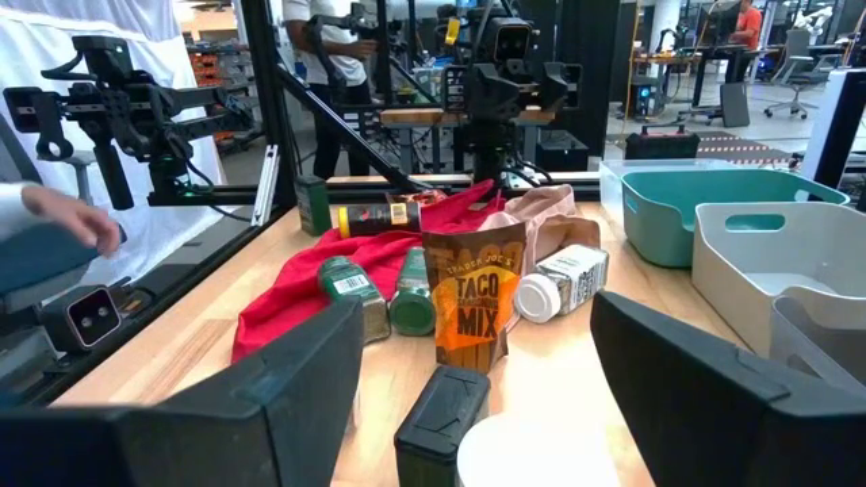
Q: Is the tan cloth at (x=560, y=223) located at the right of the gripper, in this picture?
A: yep
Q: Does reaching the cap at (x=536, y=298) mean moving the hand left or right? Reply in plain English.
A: For the cap at (x=536, y=298), it's right.
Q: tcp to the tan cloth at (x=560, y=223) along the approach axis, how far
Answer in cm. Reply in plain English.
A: 38.1 cm ahead.
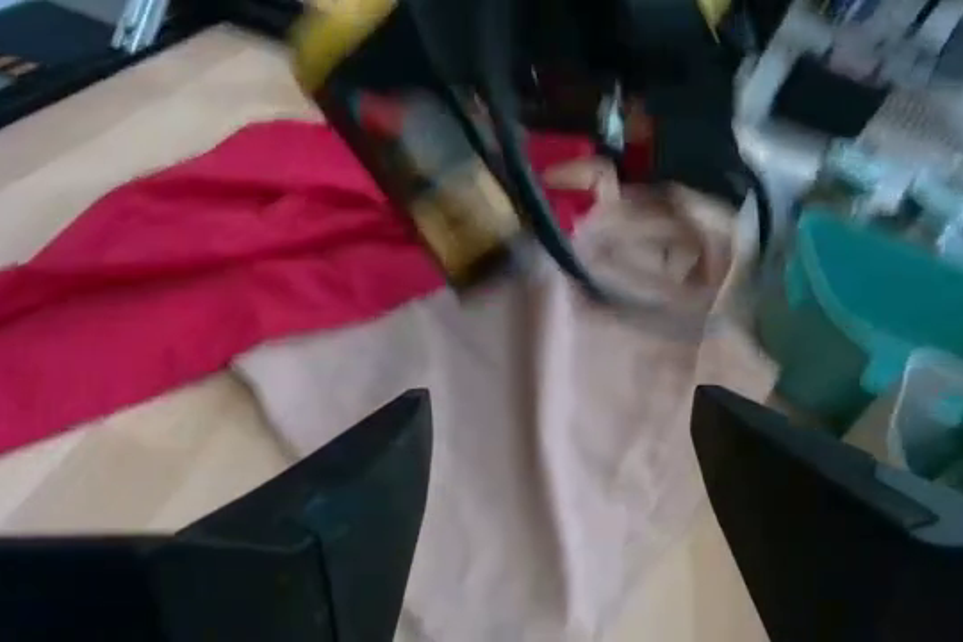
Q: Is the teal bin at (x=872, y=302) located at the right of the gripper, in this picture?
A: yep
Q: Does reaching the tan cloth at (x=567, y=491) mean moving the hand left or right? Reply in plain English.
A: For the tan cloth at (x=567, y=491), it's right.
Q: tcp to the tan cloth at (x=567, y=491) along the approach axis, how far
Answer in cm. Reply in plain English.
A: 14.2 cm ahead.
